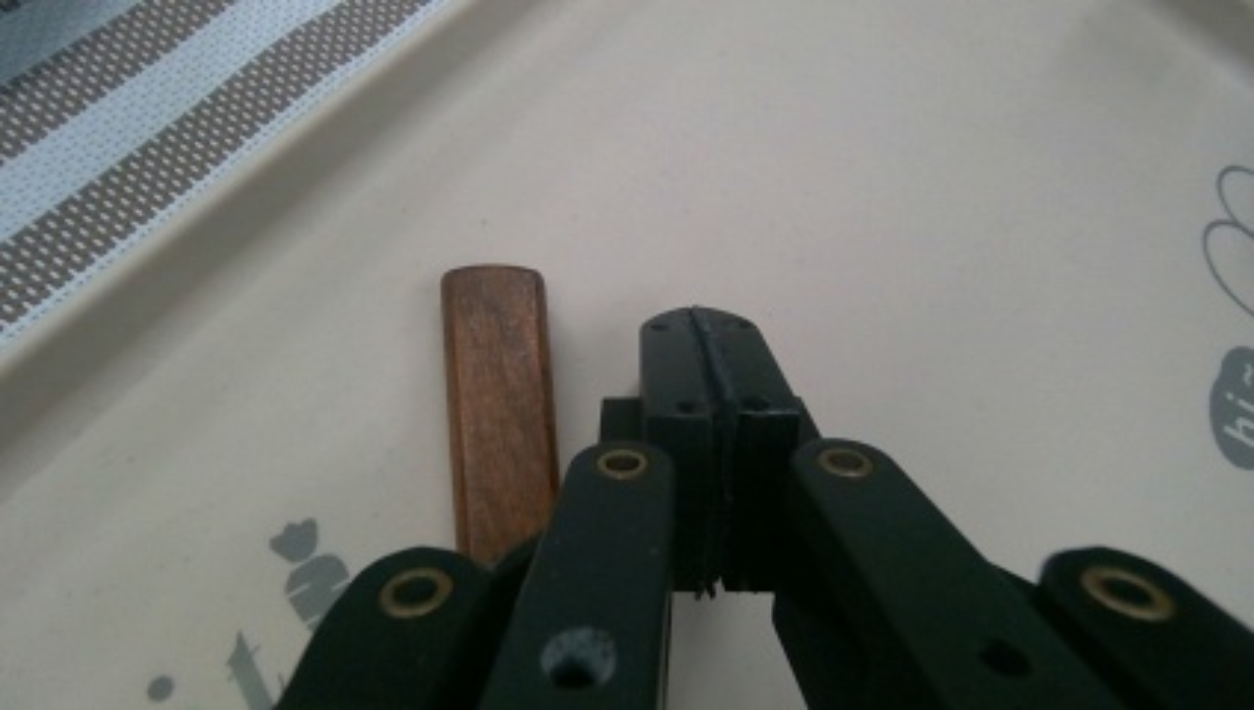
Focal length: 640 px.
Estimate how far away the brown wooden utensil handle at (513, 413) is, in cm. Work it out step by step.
Physical size ≈ 1.5 cm
Opposite edges: (451, 417), (551, 411)
Size in pixels = √((551 − 451)² + (417 − 411)²) = 100 px
Distance from the camera = focal length × physical size ÷ size in pixels = 640 × 1.5 ÷ 100 = 9.6 cm
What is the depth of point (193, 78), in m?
0.115
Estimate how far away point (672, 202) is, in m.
0.125
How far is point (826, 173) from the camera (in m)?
0.137
